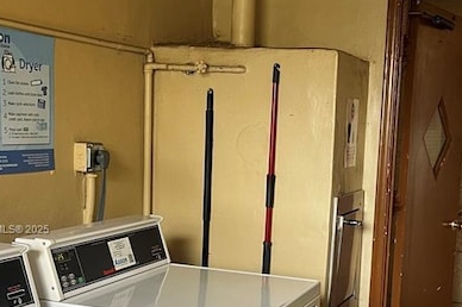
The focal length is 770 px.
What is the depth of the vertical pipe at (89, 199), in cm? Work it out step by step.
Opposite edges: (90, 172), (89, 225)
True span ≈ 18.2 cm
Apparent span = √((90 - 89)² + (225 - 172)²) = 53 px
Distance from the camera = focal length × true span / apparent span = 770 × 18.2 / 53 = 264.4 cm
